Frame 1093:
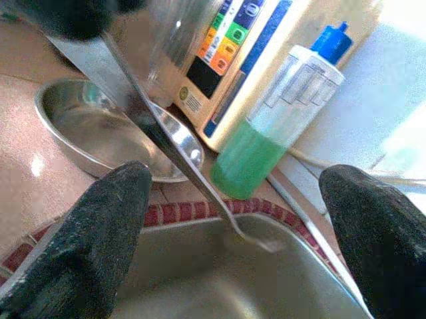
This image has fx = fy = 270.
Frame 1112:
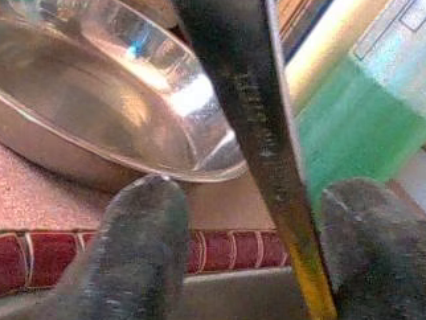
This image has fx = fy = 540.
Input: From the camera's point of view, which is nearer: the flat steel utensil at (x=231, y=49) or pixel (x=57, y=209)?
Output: The flat steel utensil at (x=231, y=49).
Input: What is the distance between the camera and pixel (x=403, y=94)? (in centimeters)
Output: 25.0 cm.
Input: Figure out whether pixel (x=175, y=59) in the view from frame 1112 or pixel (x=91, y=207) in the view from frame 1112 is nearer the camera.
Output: Pixel (x=91, y=207) in the view from frame 1112.
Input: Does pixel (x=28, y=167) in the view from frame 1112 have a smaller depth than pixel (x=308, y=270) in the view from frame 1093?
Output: Yes.
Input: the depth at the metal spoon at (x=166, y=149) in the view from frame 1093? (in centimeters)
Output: 12.1 cm.
